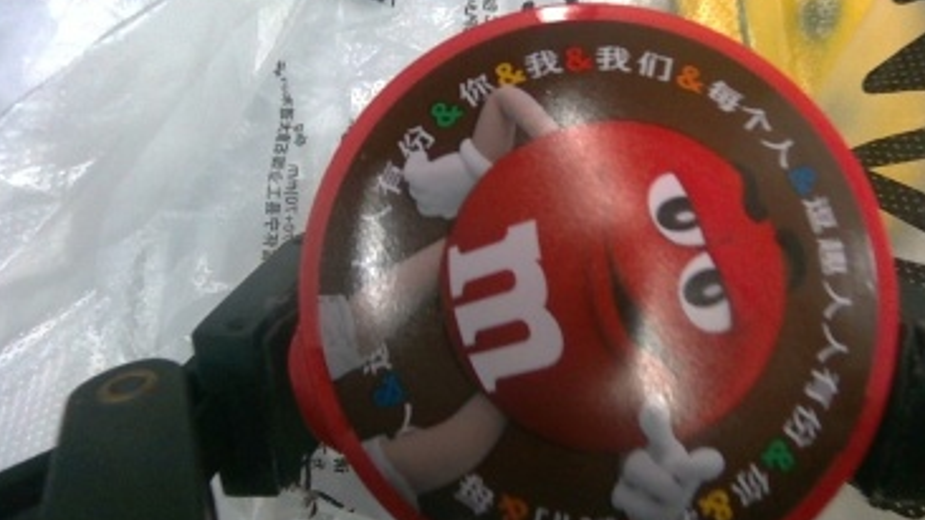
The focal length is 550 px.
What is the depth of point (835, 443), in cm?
5.2
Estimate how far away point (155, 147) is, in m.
0.105
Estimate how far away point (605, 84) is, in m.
0.055
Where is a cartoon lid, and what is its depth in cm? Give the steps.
Position in the image: (595, 342)
Edge pixels: (304, 265), (890, 265)
Apparent span = 890 − 304 = 586 px
Real span ≈ 5.8 cm
Depth = focal length × real span ÷ apparent span = 550 × 5.8 ÷ 586 = 5.4 cm
